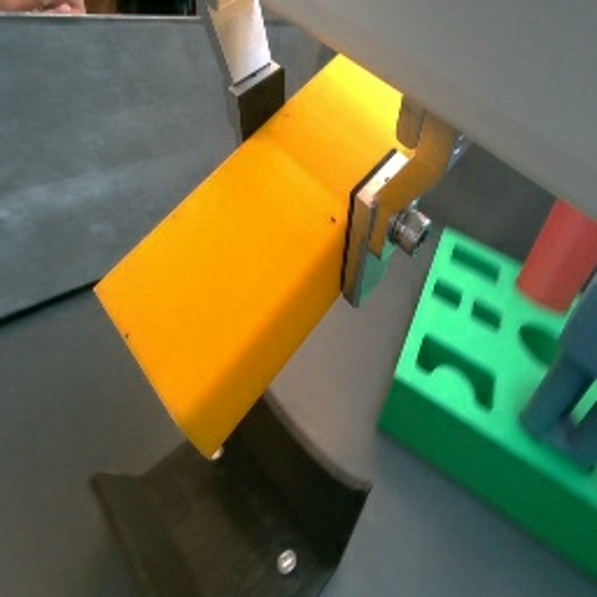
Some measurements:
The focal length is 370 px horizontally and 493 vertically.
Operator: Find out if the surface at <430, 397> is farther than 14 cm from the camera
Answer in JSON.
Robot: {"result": true}
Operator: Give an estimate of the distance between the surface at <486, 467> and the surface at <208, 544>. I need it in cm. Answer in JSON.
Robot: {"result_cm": 20.7}
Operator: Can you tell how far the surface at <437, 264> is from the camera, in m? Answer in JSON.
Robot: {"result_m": 0.398}
